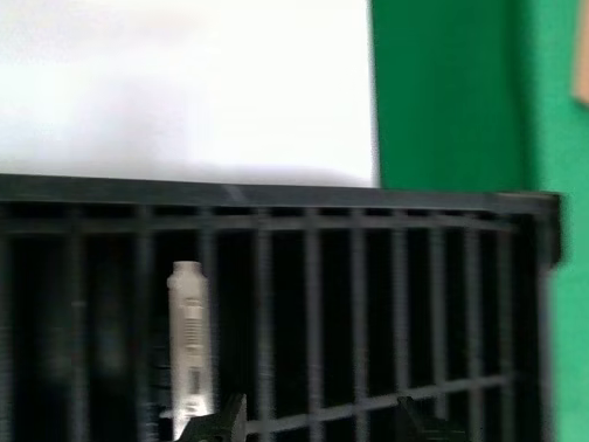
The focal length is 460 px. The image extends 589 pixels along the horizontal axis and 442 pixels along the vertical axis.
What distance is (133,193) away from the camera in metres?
0.272

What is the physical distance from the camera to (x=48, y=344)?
0.352 meters

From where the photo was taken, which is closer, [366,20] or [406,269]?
[406,269]

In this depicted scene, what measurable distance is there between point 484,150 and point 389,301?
460 mm

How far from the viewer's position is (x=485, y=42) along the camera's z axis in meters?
0.721

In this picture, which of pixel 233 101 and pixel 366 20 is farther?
pixel 366 20

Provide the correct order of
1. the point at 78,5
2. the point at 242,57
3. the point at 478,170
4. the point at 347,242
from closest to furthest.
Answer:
the point at 347,242 < the point at 78,5 < the point at 242,57 < the point at 478,170

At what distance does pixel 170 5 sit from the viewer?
0.417 metres

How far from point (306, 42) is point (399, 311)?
0.951 feet

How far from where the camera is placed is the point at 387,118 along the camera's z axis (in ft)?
2.926

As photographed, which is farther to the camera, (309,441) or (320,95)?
(320,95)

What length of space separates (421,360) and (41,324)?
1.007 ft

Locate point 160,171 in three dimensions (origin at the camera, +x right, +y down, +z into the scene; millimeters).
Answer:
(-117, -43, 405)

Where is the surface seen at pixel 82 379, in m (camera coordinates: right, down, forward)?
(-0.124, 0.093, 0.265)

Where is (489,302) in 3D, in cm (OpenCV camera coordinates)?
(17.9, 7.5, 41.6)

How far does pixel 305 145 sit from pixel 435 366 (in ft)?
0.797

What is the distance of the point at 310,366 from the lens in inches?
12.74

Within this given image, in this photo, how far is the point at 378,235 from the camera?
14.90 inches

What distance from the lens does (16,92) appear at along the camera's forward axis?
0.360m

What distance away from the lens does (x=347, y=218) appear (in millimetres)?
346

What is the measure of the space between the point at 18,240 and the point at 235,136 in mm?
223

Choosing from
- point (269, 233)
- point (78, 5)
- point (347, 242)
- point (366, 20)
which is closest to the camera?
point (269, 233)

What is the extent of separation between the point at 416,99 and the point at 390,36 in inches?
5.58
